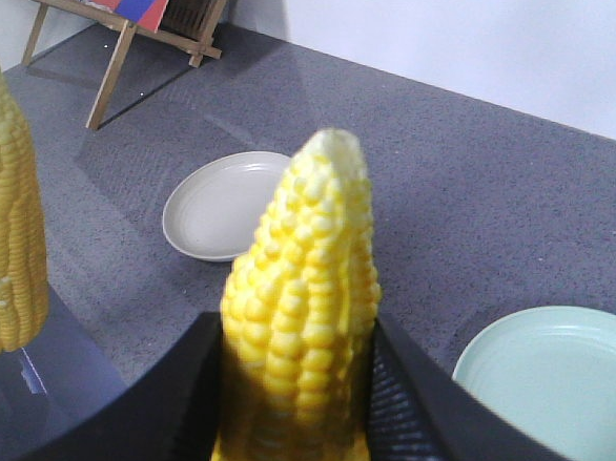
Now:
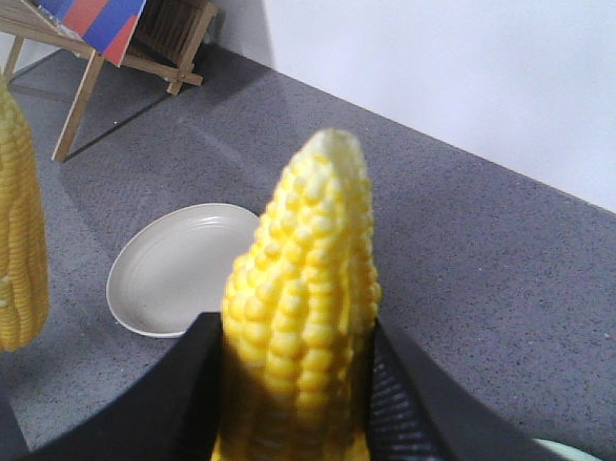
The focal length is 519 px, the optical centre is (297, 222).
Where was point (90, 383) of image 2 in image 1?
[154, 302]
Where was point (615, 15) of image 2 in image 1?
out of view
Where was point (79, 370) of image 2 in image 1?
[142, 292]
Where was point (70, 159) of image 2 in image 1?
[104, 126]
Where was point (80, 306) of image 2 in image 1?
[134, 243]
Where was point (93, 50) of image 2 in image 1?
[125, 22]
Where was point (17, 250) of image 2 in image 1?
moved
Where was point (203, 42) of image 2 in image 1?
[219, 20]
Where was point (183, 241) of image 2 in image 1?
[224, 185]
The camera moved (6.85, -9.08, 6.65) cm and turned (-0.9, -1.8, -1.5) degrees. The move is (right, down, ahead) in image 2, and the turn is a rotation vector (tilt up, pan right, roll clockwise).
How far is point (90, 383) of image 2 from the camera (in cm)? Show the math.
Same point in image 1: (154, 302)
Lens distortion: small
Without the rotation = (154, 302) rotated by (0.9, 1.8, 1.5) degrees = (170, 290)
Disparity in y = 290 − 383 = -93 px
Pixels from centre = 290 − 222 = 68 px
Depth = (focal length × move down − pixels from centre × move ahead) ÷ disparity = (519 × (-9.08) − 68 × 6.65) ÷ (-93) = (-4712.52 − 452.2) ÷ (-93) = -5164.72 ÷ (-93) = 55.5 cm
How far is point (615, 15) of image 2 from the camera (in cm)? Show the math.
Same point in image 1: out of view, so can't triangulate
Depth ≈ 45.3 cm
